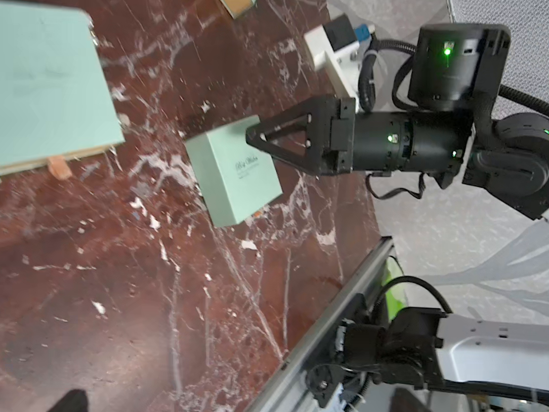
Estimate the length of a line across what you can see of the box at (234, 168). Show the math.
True size ≈ 9.2 cm
Edges: (220, 127), (250, 215)
Size in the image = √((250 - 220)² + (215 - 127)²) = 93 px
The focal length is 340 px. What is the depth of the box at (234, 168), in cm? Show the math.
Depth = focal length × true size / size in the image = 340 × 9.2 / 93 = 33.6 cm
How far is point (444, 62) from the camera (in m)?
0.283
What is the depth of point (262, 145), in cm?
33.3
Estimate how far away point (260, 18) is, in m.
0.482
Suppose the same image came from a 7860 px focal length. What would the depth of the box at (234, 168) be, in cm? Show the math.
Depth = focal length × true size / size in the image = 7860 × 9.2 / 93 = 777.5 cm
